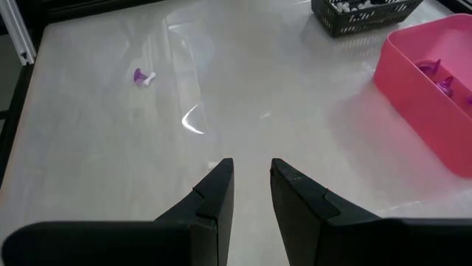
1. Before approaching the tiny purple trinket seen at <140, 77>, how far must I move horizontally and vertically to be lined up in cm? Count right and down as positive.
(-15.6, -0.6)
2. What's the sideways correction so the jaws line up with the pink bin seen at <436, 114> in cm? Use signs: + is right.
+20.5
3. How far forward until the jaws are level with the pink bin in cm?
14.9
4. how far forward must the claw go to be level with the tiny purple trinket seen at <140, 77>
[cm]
28.1
